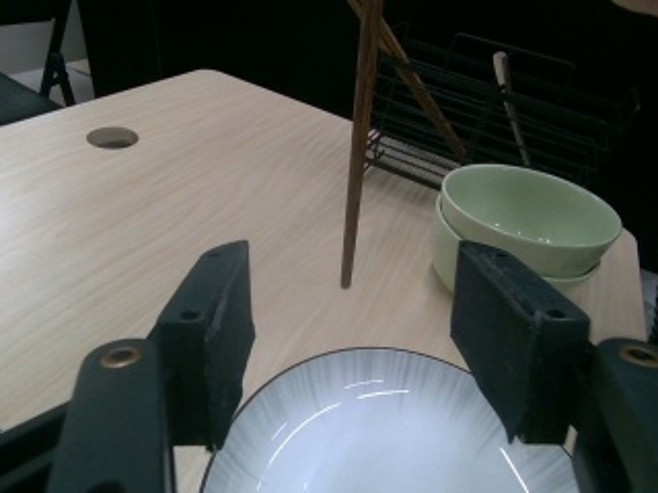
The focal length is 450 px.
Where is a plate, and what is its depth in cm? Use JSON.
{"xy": [373, 420], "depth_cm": 24.1}
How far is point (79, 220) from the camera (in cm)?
34.8
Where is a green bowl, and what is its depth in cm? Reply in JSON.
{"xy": [517, 210], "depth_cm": 36.3}
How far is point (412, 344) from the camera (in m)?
0.309
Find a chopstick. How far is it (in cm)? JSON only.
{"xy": [500, 58], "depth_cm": 33.9}
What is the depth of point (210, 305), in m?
0.076
